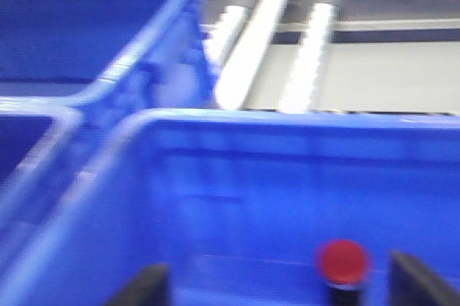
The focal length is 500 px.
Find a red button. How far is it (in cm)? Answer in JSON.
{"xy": [344, 262], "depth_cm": 36.8}
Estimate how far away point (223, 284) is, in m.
0.46
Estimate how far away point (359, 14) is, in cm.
100.8
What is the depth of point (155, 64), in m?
0.52
